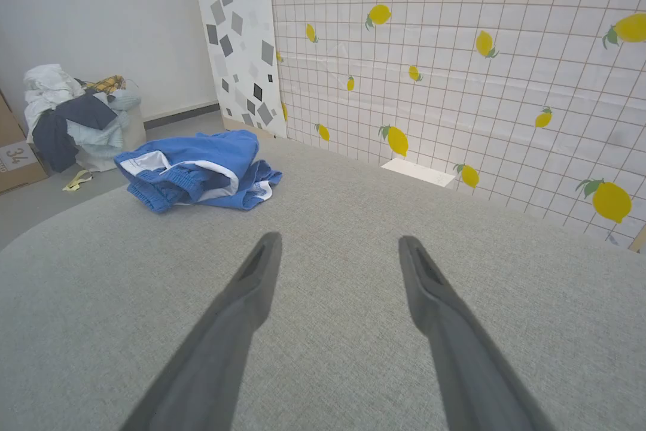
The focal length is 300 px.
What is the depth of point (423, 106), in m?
0.879
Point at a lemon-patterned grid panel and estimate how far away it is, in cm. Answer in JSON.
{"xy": [484, 90], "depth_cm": 75.4}
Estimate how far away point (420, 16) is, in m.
0.772
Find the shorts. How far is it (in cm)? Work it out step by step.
Position in the image: (197, 169)
Opposite edges: (128, 179), (270, 167)
Size in the image = sqrt((270 - 128)^2 + (179 - 167)^2) = 143 px
Physical size: about 18.2 cm
Depth = focal length * physical size / size in the image = 300 * 18.2 / 143 = 38.2 cm
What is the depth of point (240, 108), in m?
1.514
